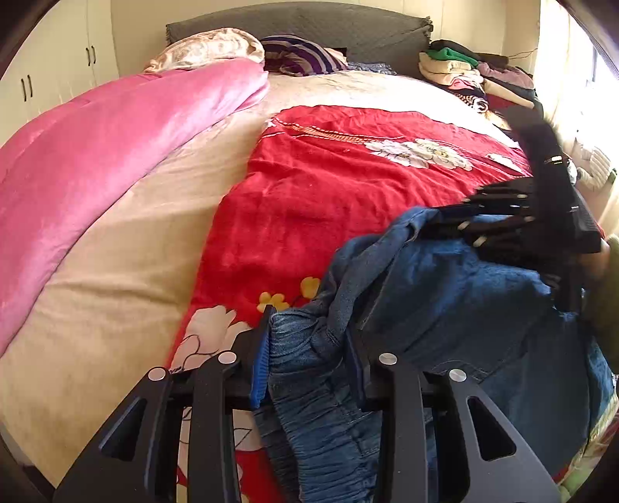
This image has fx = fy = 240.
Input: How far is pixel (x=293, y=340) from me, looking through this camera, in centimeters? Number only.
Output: 12
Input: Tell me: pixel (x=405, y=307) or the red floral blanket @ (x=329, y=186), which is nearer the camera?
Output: pixel (x=405, y=307)
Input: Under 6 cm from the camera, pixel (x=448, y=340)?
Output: no
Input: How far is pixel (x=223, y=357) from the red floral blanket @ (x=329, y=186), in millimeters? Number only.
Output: 192
